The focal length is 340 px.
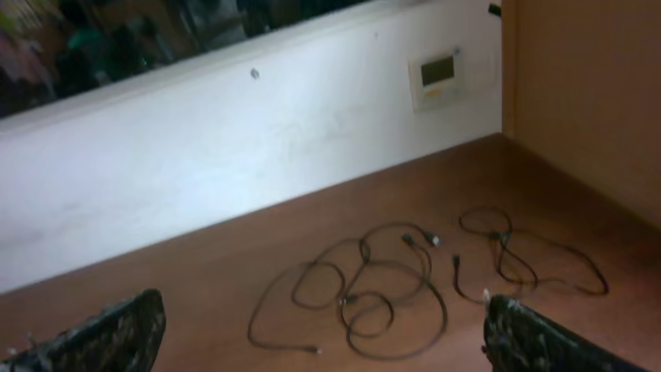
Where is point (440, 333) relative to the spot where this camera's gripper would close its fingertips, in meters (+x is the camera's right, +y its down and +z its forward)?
(0.170, 0.189, 0.408)

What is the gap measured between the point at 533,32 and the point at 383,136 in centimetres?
38.4

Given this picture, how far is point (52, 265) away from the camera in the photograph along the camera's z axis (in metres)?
0.87

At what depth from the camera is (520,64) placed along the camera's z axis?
0.76 meters

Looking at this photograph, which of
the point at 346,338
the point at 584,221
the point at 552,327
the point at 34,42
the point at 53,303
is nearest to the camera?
the point at 552,327

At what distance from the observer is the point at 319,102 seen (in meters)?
0.79

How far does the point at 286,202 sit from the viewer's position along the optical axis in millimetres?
899

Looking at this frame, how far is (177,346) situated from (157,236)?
14.58 inches

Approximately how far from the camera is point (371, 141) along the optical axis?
0.87 m

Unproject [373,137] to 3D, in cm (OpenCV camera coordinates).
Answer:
(11.7, -12.1, 86.2)

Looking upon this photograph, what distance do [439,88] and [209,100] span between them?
54.6 cm

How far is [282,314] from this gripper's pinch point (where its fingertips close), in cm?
55.2

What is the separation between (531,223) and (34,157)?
104.1 centimetres

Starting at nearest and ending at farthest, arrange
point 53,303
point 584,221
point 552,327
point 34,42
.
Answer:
point 552,327, point 584,221, point 34,42, point 53,303

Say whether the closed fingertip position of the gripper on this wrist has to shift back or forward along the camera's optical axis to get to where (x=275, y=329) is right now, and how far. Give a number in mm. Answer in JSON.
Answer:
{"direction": "forward", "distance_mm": 487}

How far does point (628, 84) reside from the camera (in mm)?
523

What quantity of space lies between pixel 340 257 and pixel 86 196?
62.4cm

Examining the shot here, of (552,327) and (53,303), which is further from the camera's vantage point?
(53,303)

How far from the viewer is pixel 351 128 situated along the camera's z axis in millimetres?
839

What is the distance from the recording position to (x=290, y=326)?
58.0 cm

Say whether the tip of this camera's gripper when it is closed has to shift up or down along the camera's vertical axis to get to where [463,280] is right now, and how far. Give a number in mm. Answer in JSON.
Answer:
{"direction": "down", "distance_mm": 128}

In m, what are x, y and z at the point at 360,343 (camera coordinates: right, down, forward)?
(0.052, 0.248, 0.522)

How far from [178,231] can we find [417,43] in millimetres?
764

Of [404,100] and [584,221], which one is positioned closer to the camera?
[584,221]

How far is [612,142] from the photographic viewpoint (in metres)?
0.58

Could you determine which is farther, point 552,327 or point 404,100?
point 404,100

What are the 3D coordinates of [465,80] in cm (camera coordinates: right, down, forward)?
(34.1, -26.0, 82.6)
